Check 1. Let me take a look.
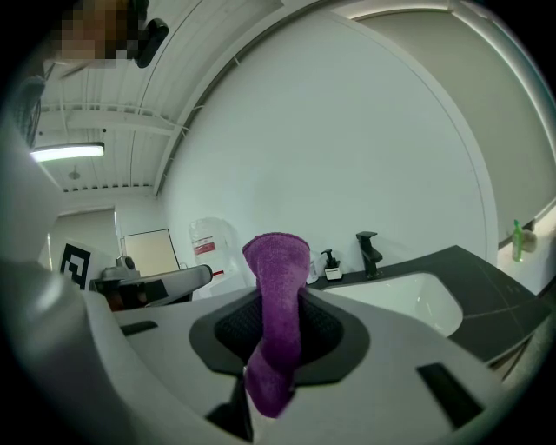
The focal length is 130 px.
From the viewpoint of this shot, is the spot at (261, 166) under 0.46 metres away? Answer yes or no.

No.

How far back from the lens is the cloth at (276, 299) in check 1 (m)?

About 0.081 metres.

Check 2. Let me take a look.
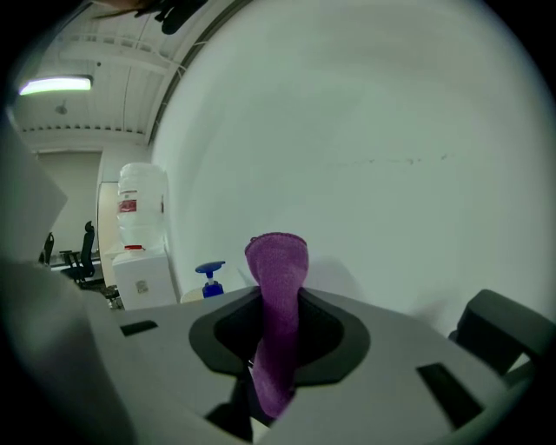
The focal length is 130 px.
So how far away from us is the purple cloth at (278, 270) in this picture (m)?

About 0.095 metres.

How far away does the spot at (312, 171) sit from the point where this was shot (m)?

About 0.119 metres.

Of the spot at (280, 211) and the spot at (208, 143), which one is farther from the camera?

The spot at (208, 143).

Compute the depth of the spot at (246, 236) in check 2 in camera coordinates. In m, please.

About 0.181 metres.

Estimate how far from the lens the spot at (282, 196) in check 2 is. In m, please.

About 0.141 metres.

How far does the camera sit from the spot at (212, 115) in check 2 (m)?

About 0.237 metres.

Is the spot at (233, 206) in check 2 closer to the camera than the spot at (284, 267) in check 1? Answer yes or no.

No.

